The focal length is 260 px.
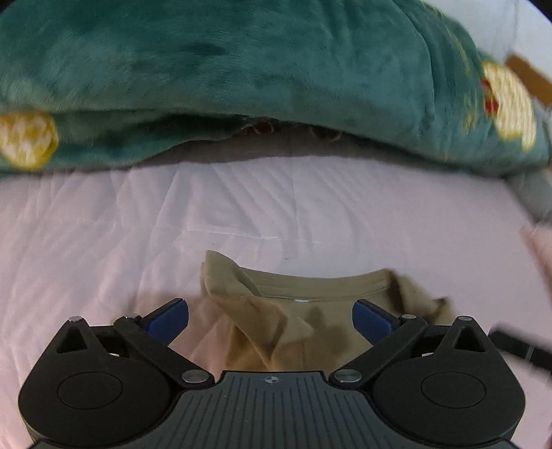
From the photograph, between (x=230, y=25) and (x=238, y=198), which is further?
(x=238, y=198)

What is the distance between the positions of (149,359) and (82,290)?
0.169 meters

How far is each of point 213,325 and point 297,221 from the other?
0.137m

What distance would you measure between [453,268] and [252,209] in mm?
261

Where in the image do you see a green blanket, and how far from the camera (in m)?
[241,62], 0.169 m

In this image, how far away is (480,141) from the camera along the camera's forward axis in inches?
12.09

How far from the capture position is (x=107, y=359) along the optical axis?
0.056 meters

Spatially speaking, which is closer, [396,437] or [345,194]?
[396,437]

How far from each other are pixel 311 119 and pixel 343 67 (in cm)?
6.3

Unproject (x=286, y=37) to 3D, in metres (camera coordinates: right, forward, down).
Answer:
(0.011, 0.170, -0.161)

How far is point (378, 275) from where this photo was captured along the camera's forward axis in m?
0.210

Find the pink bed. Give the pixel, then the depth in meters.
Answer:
(311, 214), 0.277 meters

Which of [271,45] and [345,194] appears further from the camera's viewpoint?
[345,194]

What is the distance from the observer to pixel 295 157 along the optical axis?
33.7 centimetres

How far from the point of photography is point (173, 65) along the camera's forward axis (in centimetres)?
15.1

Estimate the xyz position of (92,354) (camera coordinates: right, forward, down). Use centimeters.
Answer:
(-5.3, 5.6, 3.6)

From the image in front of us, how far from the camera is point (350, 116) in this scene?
9.47 inches

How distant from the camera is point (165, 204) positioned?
24.6 centimetres

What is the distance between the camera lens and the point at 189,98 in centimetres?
17.6
